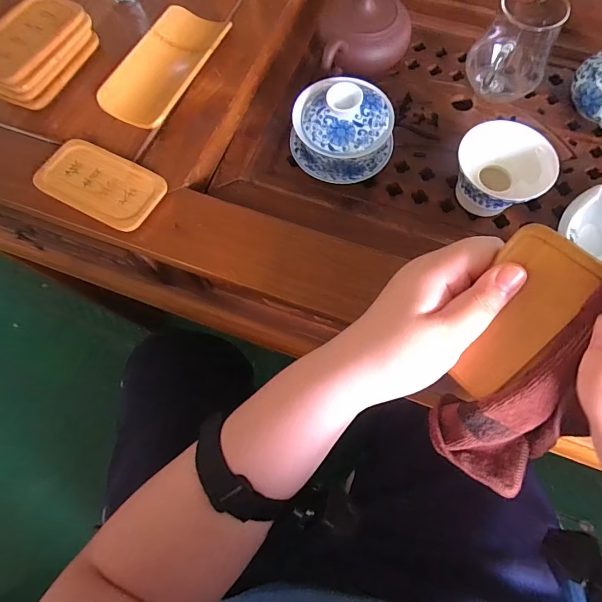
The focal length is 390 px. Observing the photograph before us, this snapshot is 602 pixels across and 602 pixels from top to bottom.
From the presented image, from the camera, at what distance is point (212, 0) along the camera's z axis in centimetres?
43.7

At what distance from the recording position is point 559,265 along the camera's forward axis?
20.0 cm

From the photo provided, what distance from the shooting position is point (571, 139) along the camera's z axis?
394 mm

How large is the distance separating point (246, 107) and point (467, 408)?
0.359m

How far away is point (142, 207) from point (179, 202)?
3.0 centimetres

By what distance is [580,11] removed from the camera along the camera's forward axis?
16.32 inches

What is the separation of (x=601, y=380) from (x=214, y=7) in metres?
0.517

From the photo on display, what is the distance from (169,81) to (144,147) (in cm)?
8.6

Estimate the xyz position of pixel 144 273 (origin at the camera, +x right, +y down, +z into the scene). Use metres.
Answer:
(-0.173, -0.032, 0.441)

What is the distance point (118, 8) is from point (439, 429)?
1.908ft

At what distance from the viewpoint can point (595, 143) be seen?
0.391 metres

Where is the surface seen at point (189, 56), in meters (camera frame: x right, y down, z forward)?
(-0.119, -0.264, 0.411)

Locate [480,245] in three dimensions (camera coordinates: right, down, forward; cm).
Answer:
(10.9, -3.4, 22.5)

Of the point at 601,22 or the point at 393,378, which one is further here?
the point at 601,22

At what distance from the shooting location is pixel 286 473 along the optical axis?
0.265 meters

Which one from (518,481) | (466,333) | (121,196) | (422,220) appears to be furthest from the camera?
(422,220)

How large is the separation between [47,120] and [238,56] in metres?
0.201

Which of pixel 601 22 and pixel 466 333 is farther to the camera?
pixel 601 22

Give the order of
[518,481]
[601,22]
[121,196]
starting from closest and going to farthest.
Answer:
[518,481] → [121,196] → [601,22]

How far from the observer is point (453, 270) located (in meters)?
0.224

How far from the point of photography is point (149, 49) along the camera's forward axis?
0.386 m

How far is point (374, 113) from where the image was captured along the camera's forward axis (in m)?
0.339
